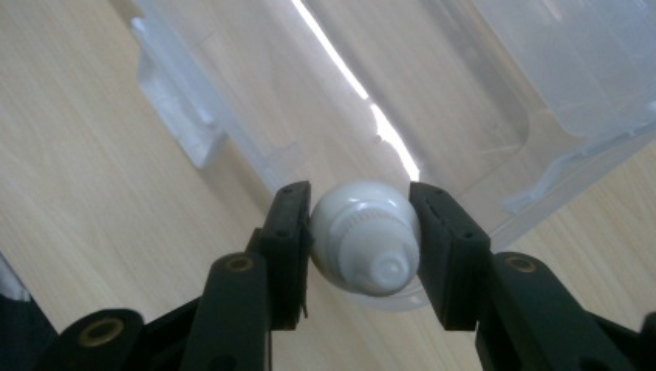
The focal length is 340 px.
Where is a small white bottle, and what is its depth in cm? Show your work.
Pixel: (362, 220)
Endpoints: (365, 181), (365, 296)
Apparent size = 296 − 181 = 115 px
Real size ≈ 2.9 cm
Distance = focal length × real size ÷ apparent size = 340 × 2.9 ÷ 115 = 8.6 cm
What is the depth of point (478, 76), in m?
0.261
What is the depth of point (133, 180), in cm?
25.7
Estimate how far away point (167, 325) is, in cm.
6.2
